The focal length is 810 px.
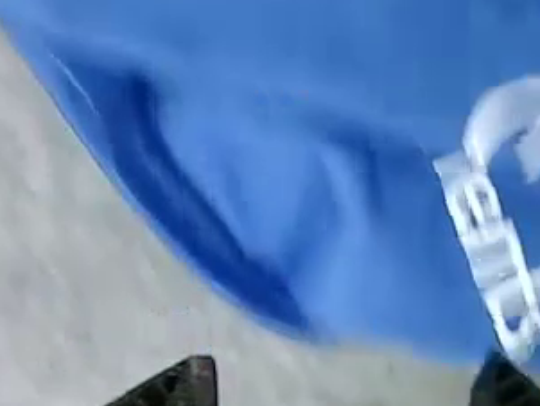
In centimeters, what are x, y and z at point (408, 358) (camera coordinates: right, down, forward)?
(3.8, 4.3, 22.5)

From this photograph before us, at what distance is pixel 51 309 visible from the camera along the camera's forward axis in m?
0.219

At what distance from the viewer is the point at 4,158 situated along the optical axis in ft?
0.680

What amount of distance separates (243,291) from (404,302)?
0.044m

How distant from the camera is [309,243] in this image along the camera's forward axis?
21.4 cm

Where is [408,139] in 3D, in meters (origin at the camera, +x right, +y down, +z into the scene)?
(0.035, -0.016, 0.207)

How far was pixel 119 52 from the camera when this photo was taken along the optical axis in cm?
20.1

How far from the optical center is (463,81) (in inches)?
8.03

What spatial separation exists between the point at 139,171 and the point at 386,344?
3.24 inches

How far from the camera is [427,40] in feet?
0.662

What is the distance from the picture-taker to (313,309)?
0.720 ft

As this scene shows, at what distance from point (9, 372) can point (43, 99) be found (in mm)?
78

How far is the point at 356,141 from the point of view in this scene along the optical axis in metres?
0.207

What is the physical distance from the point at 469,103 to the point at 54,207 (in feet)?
0.356

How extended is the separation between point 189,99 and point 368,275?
0.066 metres

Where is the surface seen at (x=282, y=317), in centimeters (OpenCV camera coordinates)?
(0.3, 3.1, 21.7)

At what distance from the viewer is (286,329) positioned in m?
0.219

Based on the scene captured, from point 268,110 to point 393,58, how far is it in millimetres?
33
